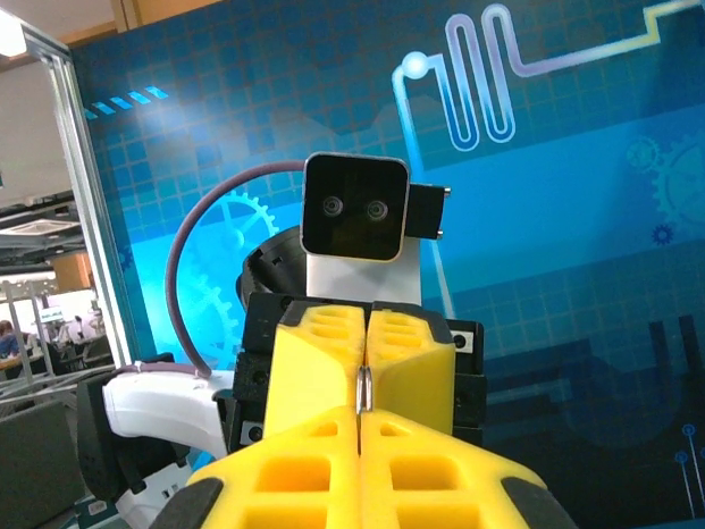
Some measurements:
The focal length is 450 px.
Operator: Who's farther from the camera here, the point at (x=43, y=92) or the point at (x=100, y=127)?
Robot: the point at (x=43, y=92)
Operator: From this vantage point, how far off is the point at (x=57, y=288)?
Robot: 454.0 cm
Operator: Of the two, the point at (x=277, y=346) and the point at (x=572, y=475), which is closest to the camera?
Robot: the point at (x=277, y=346)
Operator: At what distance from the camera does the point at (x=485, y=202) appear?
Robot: 66.9 cm
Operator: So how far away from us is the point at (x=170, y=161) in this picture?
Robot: 71.6 cm
